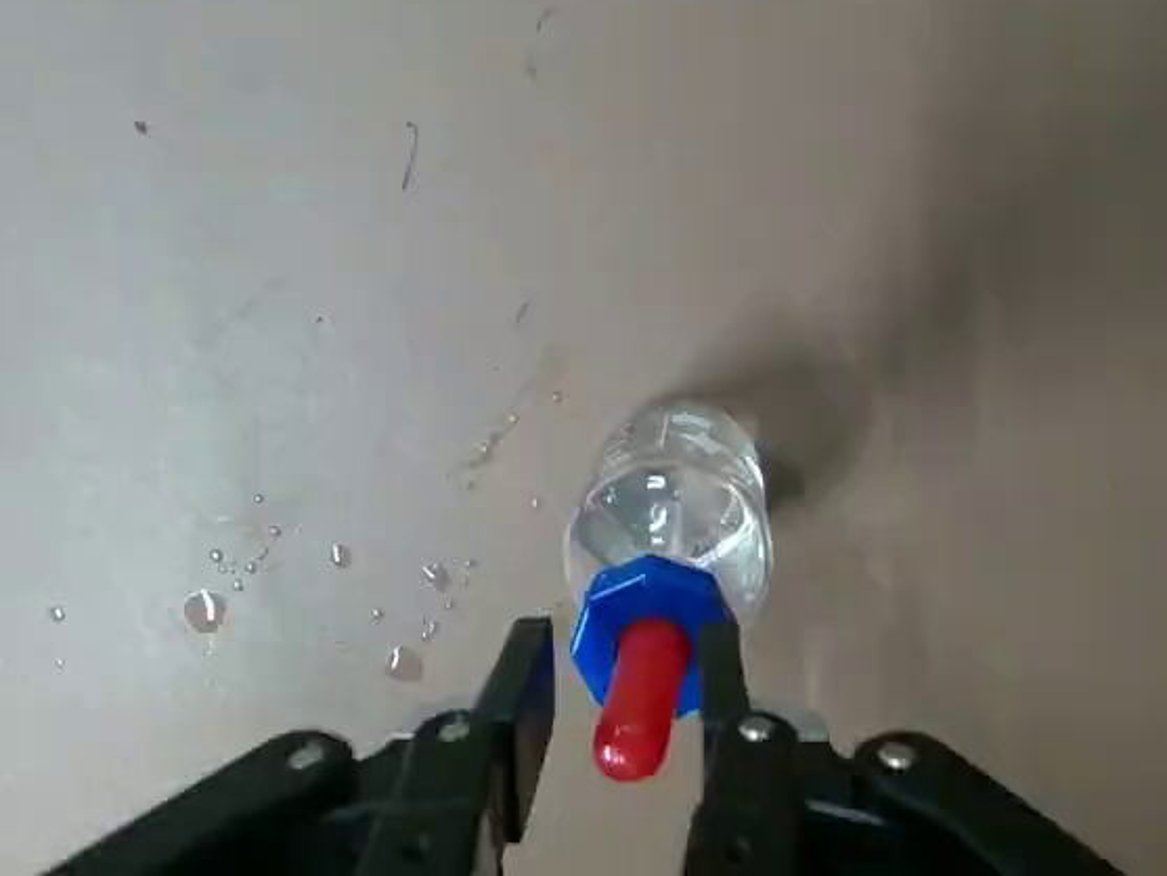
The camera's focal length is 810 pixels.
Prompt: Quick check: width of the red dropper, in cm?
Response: 1.2 cm

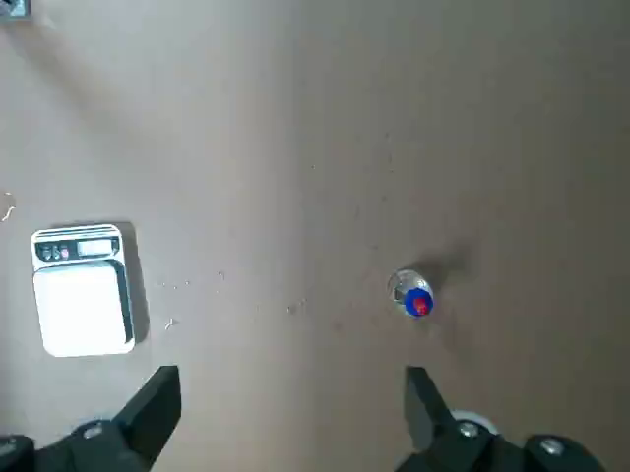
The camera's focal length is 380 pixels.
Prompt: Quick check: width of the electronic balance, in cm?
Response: 14.4 cm

